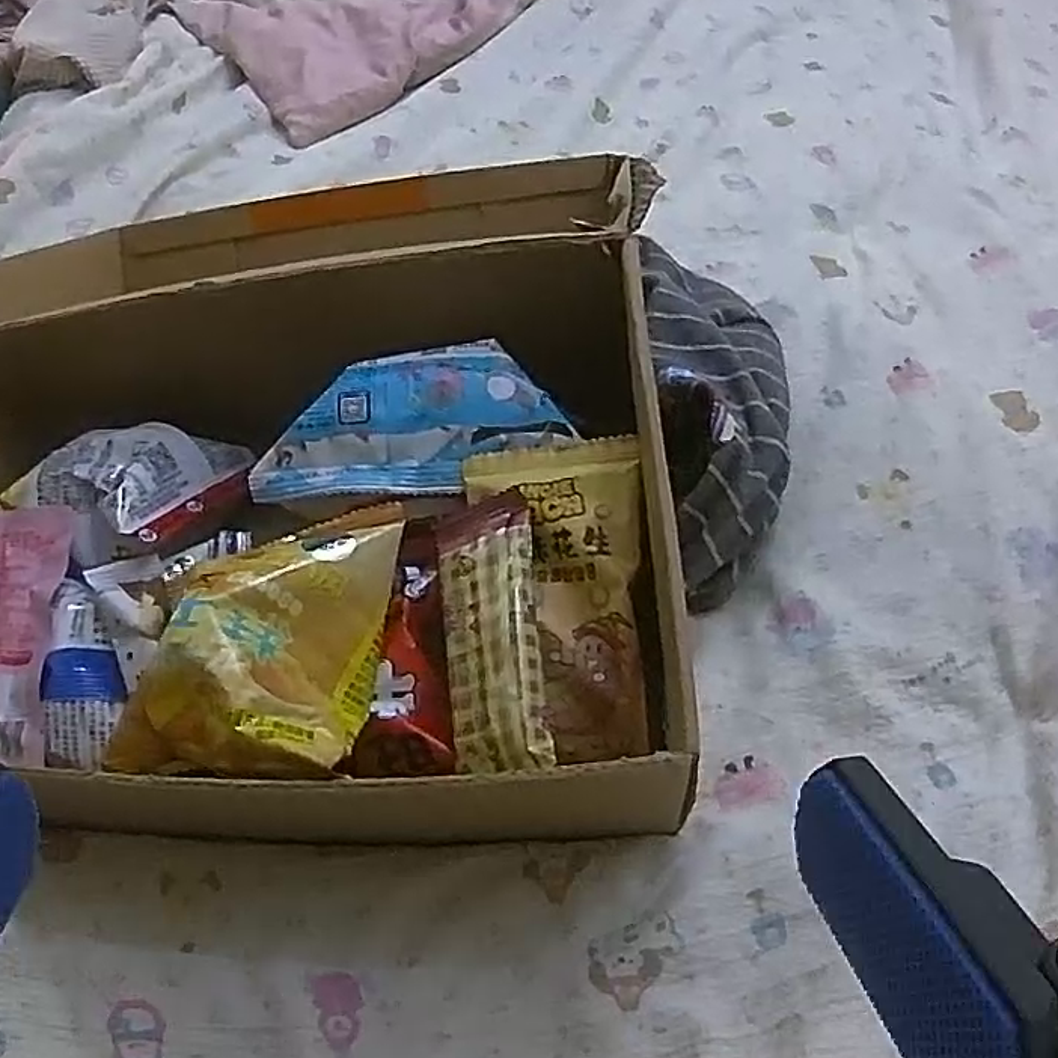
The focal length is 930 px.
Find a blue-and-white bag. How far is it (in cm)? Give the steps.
Location: (416, 430)
Edges: (267, 450), (554, 402)
Size in the image = sqrt((554 - 267)^2 + (450 - 402)^2) = 291 px
True size: about 9.9 cm
Depth = focal length * true size / size in the image = 930 * 9.9 / 291 = 31.6 cm
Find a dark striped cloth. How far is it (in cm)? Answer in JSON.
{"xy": [733, 437], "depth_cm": 32.5}
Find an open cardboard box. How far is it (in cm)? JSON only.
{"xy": [303, 807], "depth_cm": 24.4}
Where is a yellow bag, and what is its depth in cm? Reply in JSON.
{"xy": [273, 656], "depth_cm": 25.3}
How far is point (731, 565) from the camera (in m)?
0.344
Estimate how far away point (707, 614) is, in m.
0.344
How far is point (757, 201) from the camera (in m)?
0.537
